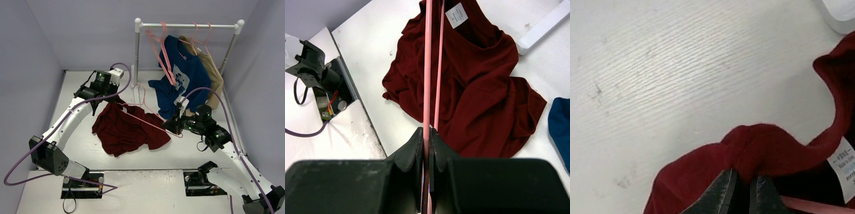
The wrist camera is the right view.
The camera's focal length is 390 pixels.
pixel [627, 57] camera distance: 38cm
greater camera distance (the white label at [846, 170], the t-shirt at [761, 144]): the white label
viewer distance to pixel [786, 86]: 35cm
